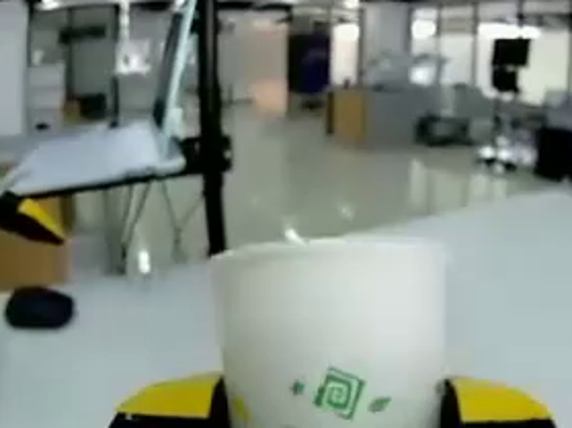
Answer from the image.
<question>how much further back is pixel column 265, row 232 compared to pixel column 390, row 424
Use mm. Don't use digits.</question>
<answer>Two thousand nine hundred twenty-one millimetres</answer>
<question>What's the 3D distance pixel column 421, row 363 to the white paper cup located at column 331, row 408? Use mm. Don't use digits.</question>
<answer>Twenty-three millimetres</answer>
<question>Quick check: how far is pixel column 345, row 148 from pixel column 281, row 345? Use mm. Don't use digits.</question>
<answer>Five thousand four hundred forty-seven millimetres</answer>
<question>How far back from the lens is the white paper cup located at column 331, row 408? Use mm. Don't use digits.</question>
<answer>Eighty-seven millimetres</answer>
<question>How far off is pixel column 265, row 232 from pixel column 390, row 424? Use mm. Don't use digits.</question>
<answer>Two thousand nine hundred twenty-seven millimetres</answer>
